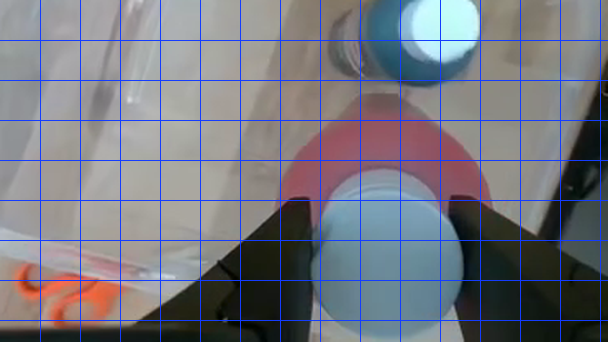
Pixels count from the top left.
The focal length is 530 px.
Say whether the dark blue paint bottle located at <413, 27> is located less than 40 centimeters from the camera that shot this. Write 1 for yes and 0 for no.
1
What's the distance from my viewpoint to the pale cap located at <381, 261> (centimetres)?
9.4 centimeters.
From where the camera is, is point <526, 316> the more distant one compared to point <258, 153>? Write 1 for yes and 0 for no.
0
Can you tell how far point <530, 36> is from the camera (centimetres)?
36.6 centimeters.
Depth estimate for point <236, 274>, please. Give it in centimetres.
7.3 centimeters.
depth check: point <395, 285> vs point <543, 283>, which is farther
Point <395, 285>.
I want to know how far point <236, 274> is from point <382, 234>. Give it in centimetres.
3.1 centimeters.
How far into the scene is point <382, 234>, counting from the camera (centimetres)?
9.3 centimeters.
